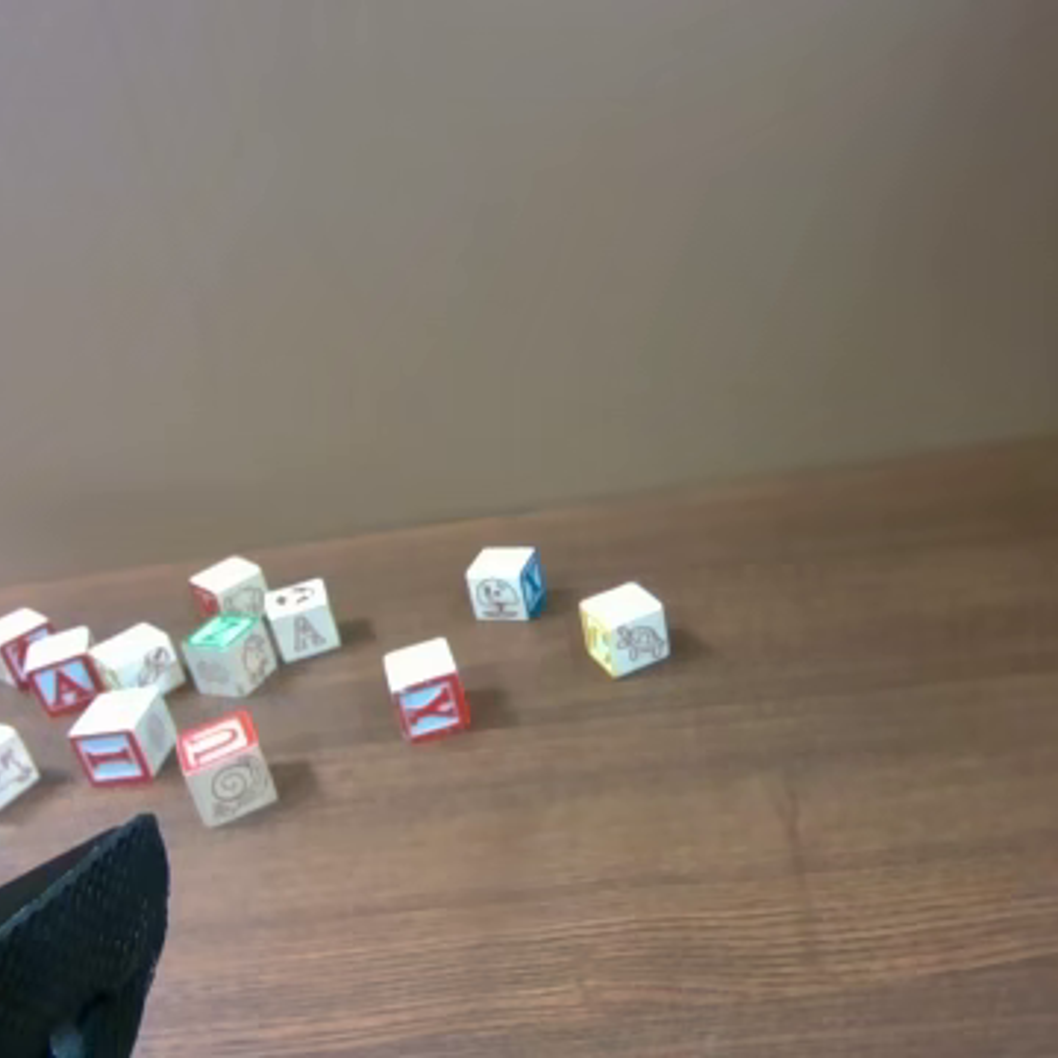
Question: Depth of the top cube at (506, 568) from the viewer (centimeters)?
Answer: 51 cm

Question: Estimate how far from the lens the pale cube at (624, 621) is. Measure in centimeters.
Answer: 45 cm

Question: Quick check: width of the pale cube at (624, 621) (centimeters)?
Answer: 4 cm

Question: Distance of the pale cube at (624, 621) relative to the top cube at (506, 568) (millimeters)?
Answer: 88 mm

